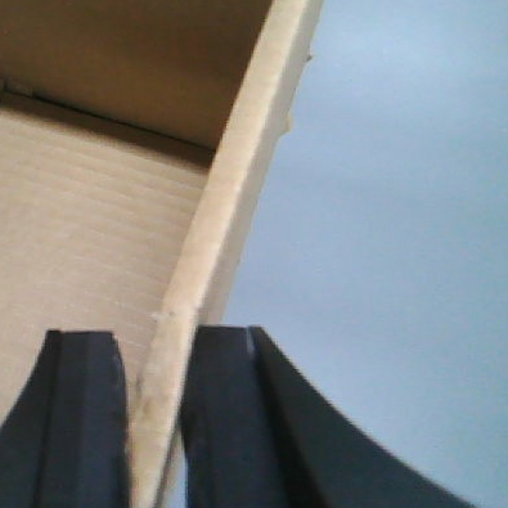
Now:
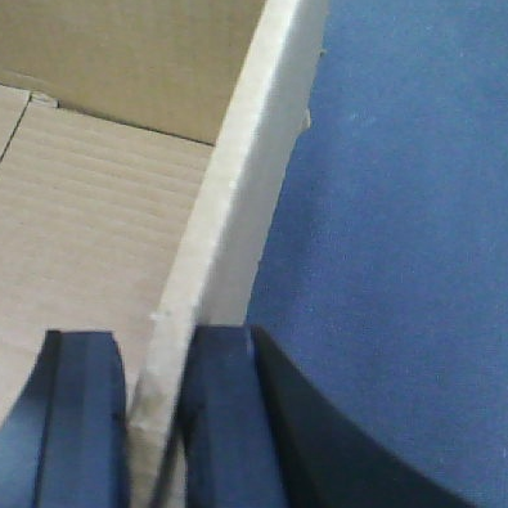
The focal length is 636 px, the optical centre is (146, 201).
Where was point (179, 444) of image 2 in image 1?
moved
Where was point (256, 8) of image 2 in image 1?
[251, 9]
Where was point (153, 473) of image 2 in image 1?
moved
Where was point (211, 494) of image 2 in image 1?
on the gripper
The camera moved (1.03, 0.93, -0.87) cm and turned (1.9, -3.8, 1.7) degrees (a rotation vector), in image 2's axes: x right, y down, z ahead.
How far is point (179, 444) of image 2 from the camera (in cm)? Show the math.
Same point in image 1: it moved, so can't triangulate
Depth by eye ≈ 9.9 cm
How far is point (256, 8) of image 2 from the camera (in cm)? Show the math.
Same point in image 1: (251, 9)
Lens distortion: small
Without the rotation = (251, 9) rotated by (-1.9, 3.8, -1.7) degrees = (288, 26)
Parallax in x = 288 − 256 = 32 px
Pixels from centre = 288 − 146 = 142 px
Depth = (focal length × move right − pixels from centre × move ahead) ÷ parallax = (636 × 1.03 − 142 × (-0.87)) ÷ 32 = (655.08 − (-123.54)) ÷ 32 = 778.62 ÷ 32 = 24.3 cm
